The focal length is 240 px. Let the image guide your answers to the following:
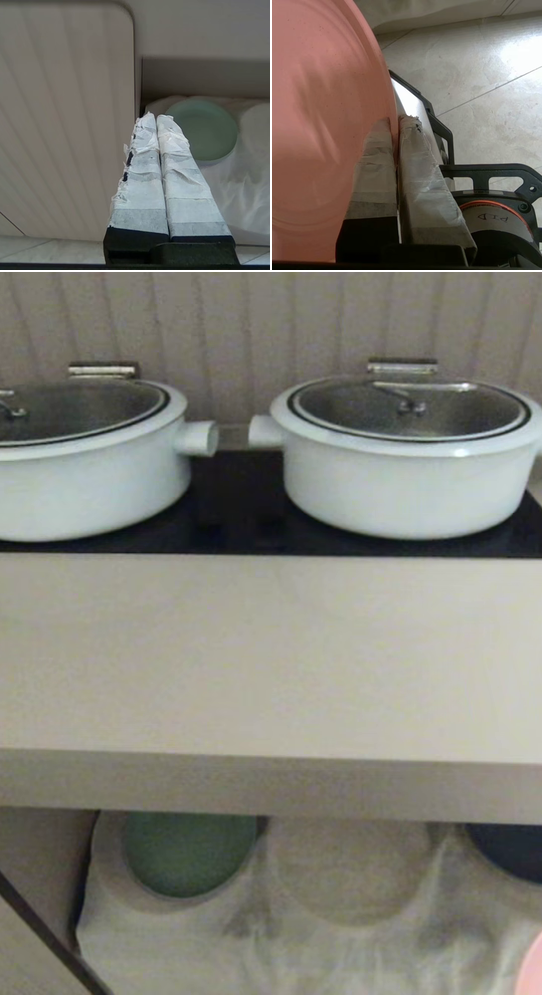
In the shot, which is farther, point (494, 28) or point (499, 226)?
point (494, 28)

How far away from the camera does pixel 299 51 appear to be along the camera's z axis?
0.15m

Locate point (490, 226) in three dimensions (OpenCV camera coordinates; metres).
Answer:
(0.074, 0.082, 0.228)

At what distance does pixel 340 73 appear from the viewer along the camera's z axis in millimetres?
151

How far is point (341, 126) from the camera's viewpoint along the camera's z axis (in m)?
0.16

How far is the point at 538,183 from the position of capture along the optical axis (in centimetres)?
29.8

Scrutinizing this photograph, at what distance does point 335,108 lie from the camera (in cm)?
16.1

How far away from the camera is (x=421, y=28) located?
0.89 meters

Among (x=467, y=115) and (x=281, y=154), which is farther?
(x=467, y=115)

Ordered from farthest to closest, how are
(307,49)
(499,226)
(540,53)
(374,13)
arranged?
(540,53) > (374,13) > (499,226) > (307,49)

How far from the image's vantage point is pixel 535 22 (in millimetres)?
824

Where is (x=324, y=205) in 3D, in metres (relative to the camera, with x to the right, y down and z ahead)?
(-0.063, 0.053, 0.178)

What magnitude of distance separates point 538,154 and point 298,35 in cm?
94.5

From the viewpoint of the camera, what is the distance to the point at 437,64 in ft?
2.98

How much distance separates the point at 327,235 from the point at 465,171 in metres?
0.19

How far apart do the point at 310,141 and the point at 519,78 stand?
0.85 metres

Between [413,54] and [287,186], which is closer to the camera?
[287,186]

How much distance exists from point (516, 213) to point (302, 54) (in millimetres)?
255

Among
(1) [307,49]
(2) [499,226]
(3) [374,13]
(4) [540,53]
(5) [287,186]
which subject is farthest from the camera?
(4) [540,53]

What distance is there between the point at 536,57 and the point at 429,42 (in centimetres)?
35.3

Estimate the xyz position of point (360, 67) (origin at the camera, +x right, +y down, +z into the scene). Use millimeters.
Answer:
(-28, -41, 143)

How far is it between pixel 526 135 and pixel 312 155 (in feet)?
2.90

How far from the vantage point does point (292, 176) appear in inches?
7.18
